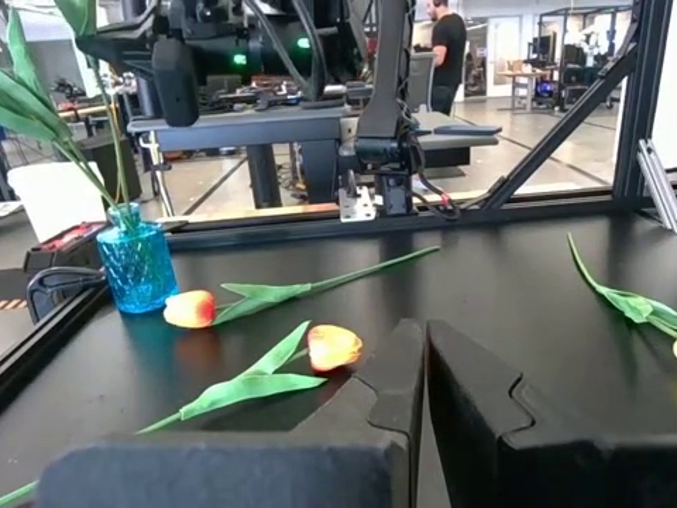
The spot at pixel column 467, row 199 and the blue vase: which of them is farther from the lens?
the spot at pixel column 467, row 199
